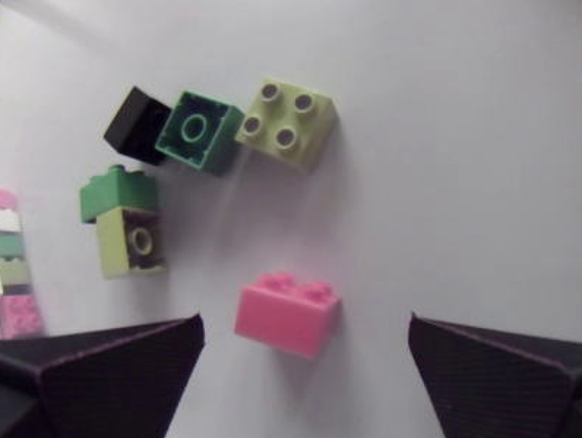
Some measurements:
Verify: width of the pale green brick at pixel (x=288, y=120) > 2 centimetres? Yes.
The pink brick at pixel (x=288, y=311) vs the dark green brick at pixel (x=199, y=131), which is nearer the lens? pink brick
